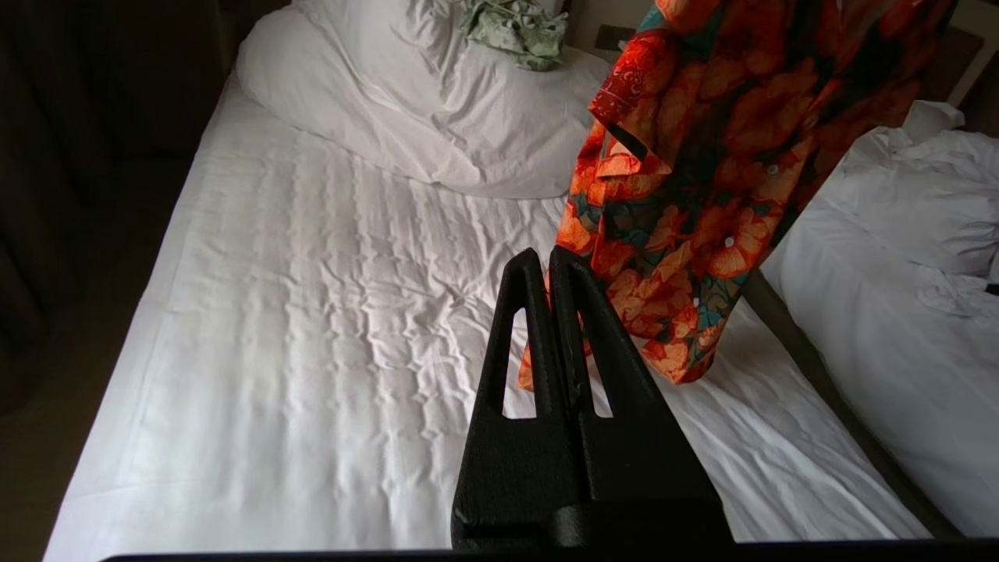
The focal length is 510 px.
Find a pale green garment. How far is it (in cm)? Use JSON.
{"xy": [515, 27], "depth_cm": 109.3}
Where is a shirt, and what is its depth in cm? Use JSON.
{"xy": [702, 155], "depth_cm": 50.1}
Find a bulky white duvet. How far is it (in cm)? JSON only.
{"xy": [406, 101], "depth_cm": 112.2}
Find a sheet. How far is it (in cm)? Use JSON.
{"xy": [312, 312], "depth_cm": 83.4}
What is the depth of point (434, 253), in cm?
101.4
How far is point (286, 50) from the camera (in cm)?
118.8
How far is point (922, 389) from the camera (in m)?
1.20
